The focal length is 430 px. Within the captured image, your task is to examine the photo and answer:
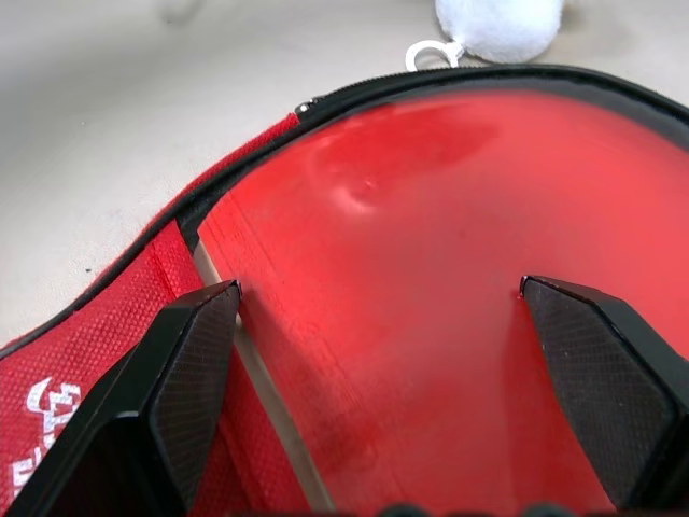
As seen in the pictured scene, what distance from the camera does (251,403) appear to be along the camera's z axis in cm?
9.2

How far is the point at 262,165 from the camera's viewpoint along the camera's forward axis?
0.412 ft

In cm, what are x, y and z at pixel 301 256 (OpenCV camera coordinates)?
(-0.9, 0.0, 10.8)

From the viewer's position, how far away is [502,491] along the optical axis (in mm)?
82

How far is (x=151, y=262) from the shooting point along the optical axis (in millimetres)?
121

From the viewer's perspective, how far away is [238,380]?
9.4 centimetres

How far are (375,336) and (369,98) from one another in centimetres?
8.6

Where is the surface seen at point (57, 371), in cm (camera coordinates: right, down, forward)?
(-6.2, 2.5, 9.3)

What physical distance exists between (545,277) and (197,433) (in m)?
0.080

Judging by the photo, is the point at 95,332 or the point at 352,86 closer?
the point at 95,332

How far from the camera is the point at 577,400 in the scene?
0.079m

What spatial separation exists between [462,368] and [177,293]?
72mm

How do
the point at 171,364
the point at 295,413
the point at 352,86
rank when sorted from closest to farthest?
the point at 171,364, the point at 295,413, the point at 352,86

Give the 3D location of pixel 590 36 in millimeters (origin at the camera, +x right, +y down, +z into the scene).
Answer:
(107, -94, 178)

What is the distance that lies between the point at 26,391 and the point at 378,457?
3.16 inches

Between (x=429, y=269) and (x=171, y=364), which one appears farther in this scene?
(x=429, y=269)

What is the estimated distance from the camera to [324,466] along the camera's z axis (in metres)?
0.088

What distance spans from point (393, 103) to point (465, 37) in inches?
2.37

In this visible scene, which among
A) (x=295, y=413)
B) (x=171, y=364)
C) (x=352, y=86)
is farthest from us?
(x=352, y=86)

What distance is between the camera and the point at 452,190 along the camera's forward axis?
11.6 centimetres

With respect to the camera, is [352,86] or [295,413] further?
[352,86]

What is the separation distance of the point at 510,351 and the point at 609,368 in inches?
1.09

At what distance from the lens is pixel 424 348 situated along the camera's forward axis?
97mm
